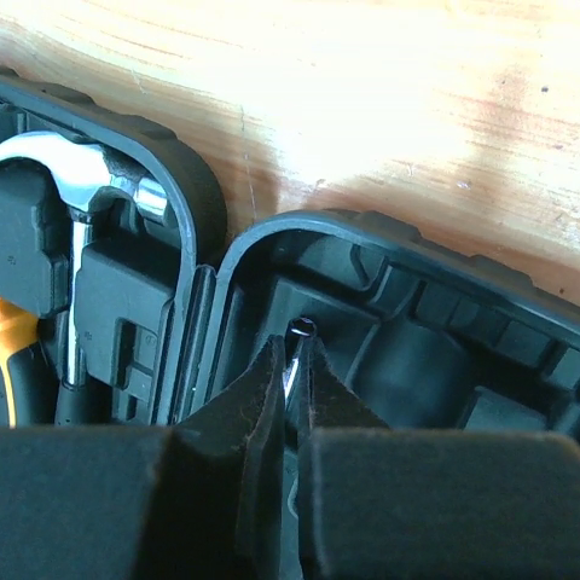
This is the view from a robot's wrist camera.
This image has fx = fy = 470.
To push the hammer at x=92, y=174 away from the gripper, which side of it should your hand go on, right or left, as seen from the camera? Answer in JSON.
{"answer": "right"}
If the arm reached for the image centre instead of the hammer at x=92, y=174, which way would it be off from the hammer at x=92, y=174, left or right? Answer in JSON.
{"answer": "right"}
